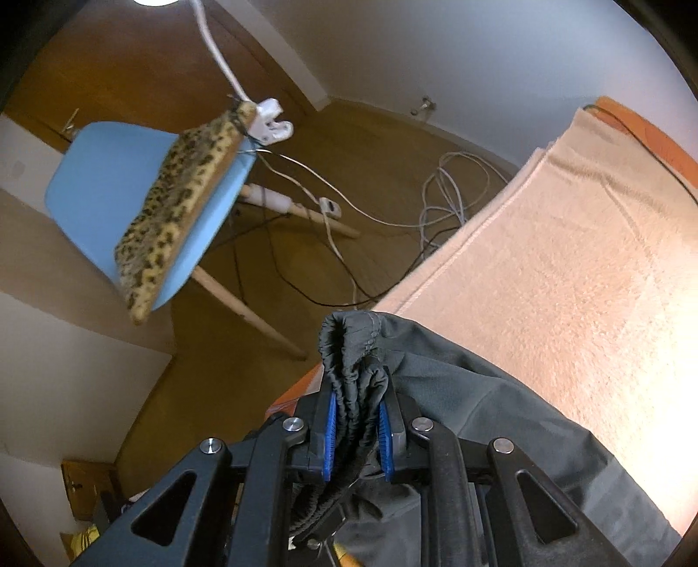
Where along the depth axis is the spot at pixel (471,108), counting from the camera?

About 44.2 centimetres.

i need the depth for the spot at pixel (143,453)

About 105.0 centimetres.

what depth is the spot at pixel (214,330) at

About 96.8 centimetres.

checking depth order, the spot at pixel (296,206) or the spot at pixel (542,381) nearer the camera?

The spot at pixel (542,381).

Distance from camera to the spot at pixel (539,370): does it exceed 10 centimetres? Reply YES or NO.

YES.

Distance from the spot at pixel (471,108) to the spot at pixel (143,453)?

About 210.7 centimetres.

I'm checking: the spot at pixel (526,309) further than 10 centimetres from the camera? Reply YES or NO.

YES.

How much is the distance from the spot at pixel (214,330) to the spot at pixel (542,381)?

About 106.2 centimetres.

